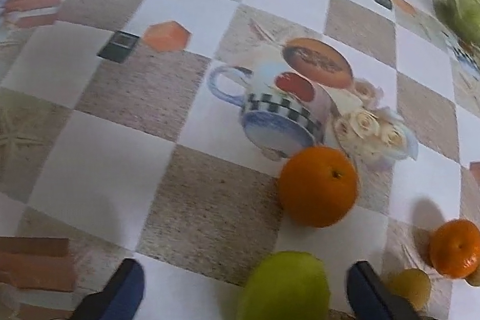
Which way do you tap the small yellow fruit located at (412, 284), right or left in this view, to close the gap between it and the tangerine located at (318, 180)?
left
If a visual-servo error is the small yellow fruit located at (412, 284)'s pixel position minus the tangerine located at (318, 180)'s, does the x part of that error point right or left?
right
